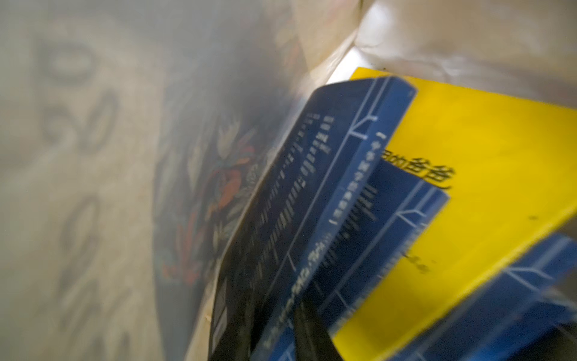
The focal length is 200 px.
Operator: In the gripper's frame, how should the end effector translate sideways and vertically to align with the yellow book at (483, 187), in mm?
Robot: Go 91 millimetres to the right and 45 millimetres up.
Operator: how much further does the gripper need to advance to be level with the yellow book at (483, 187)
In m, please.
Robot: 0.018 metres forward.
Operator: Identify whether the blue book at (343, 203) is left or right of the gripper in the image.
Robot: The blue book at (343, 203)? right.
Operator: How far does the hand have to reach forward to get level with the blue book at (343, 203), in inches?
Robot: About 0.3 inches, forward only.
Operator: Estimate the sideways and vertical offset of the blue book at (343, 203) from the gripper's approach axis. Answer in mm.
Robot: The sideways and vertical offset from the gripper's axis to the blue book at (343, 203) is 26 millimetres to the right and 44 millimetres up.
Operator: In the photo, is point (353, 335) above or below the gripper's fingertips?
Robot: In the photo, point (353, 335) is below the gripper's fingertips.
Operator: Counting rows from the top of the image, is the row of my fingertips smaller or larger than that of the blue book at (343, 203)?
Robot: The row number is larger for the fingertips.
